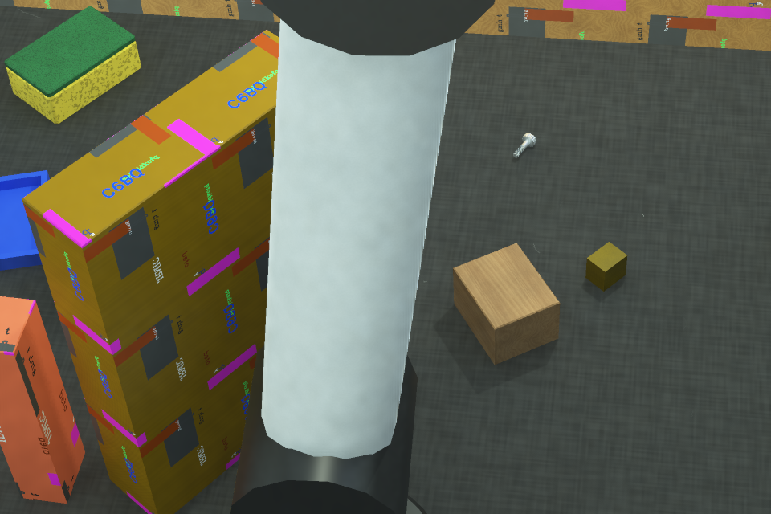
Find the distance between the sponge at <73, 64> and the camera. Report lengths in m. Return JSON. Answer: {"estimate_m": 1.47}
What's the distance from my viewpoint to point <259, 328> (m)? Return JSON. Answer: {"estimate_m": 1.16}
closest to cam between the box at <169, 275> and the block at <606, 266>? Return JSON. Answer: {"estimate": "box"}
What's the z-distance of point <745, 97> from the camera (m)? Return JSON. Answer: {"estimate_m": 1.46}
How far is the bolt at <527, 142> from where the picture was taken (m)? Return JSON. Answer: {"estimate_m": 1.42}
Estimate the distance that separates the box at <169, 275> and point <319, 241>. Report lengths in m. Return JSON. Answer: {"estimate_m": 0.24}
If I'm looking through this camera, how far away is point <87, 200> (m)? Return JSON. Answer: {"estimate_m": 0.99}
